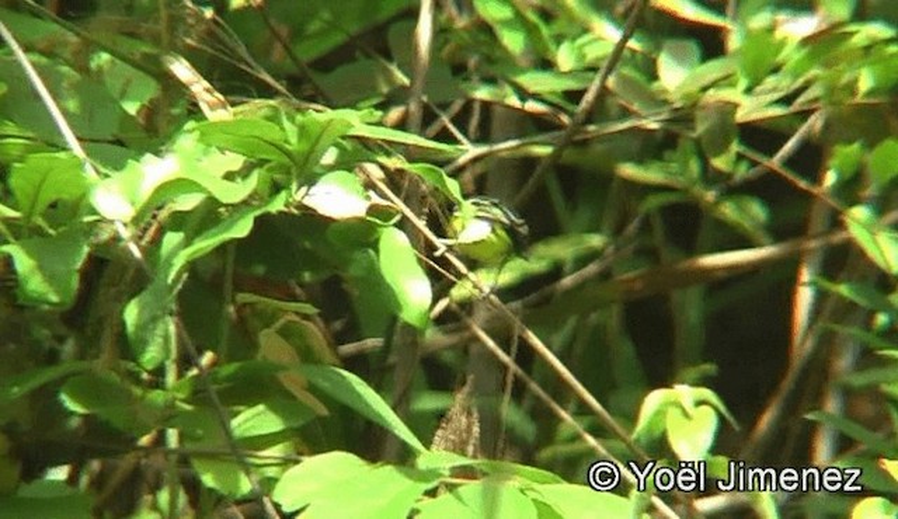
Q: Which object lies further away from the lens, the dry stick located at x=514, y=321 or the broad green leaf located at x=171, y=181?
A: It would be the dry stick.
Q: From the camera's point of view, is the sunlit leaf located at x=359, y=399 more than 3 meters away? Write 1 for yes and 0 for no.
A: 0
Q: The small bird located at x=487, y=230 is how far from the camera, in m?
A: The camera is 2.08 meters from the small bird located at x=487, y=230.
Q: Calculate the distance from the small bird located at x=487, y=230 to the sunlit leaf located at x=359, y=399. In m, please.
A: 0.22 meters or so.
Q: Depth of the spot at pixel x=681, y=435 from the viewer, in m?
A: I'd estimate 2.16 meters.
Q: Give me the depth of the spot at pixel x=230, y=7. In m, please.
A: I'd estimate 2.47 meters.
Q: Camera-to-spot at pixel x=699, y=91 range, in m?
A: Approximately 2.39 meters.
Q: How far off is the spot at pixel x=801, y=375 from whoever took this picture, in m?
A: Roughly 2.84 meters.
